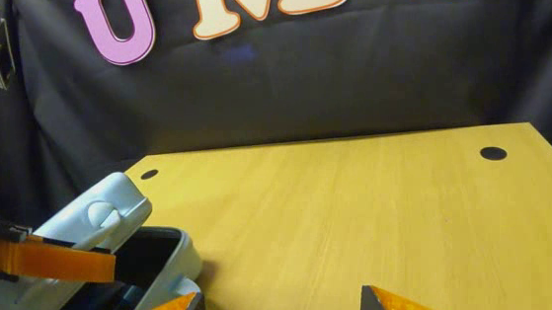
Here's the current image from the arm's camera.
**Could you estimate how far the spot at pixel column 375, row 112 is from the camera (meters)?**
0.724

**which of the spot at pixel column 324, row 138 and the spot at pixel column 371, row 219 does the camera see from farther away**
spot at pixel column 324, row 138

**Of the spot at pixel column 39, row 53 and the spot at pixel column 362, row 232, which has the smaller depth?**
spot at pixel column 362, row 232

